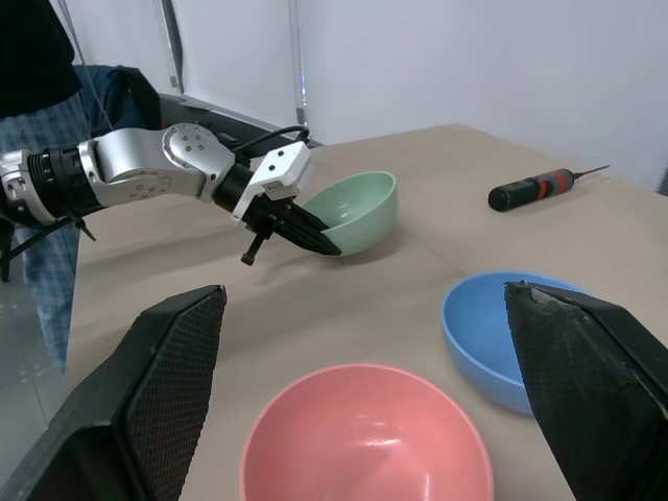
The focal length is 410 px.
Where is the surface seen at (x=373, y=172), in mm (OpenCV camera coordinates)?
(54, -92, 487)

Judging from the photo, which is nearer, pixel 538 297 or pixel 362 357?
pixel 538 297

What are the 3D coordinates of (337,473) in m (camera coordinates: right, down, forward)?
(0.006, 0.144, 0.260)

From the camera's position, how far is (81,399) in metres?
0.059

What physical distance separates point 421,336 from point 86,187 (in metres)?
0.321

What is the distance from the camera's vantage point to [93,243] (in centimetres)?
51.6

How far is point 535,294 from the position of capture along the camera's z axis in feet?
0.291

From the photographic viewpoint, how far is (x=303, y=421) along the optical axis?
27.4 centimetres

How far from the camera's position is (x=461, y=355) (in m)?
0.288

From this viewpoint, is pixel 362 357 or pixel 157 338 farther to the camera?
pixel 362 357

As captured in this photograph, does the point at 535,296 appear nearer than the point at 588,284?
Yes

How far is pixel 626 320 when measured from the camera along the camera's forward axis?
71mm

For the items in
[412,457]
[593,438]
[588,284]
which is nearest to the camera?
[593,438]

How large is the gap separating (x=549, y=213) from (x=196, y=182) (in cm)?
46.5

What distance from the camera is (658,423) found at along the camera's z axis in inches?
2.20

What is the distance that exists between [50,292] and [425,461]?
960mm

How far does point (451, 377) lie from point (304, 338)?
128 mm

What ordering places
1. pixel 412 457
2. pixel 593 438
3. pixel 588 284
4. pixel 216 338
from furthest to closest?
pixel 588 284 > pixel 412 457 > pixel 216 338 > pixel 593 438

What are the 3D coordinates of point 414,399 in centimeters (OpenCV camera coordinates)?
(6.0, 10.3, 27.8)

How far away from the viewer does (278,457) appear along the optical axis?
0.254 meters

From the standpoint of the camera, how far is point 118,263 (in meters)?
0.473

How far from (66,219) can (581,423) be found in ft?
1.360

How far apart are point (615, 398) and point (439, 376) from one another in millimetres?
275
